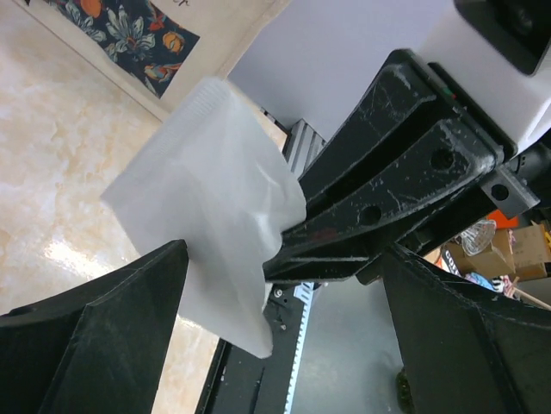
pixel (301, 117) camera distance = 740 millimeters.
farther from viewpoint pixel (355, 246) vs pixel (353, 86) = Pixel (353, 86).
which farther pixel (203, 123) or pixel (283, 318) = Pixel (283, 318).
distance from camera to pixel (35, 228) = 356 millimeters.
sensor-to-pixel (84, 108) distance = 434 millimeters.
